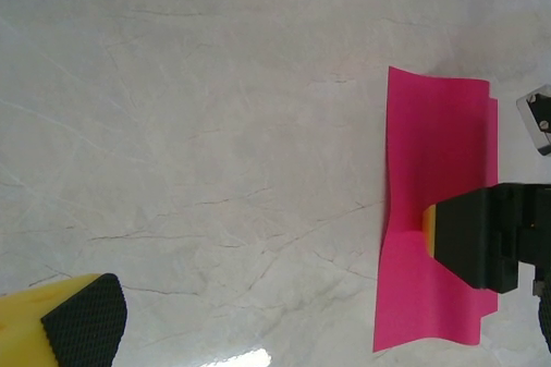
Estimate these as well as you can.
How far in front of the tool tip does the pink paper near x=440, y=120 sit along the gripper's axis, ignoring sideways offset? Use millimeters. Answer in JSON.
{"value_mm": 234}
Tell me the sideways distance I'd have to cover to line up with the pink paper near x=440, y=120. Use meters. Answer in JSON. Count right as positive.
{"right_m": 0.088}
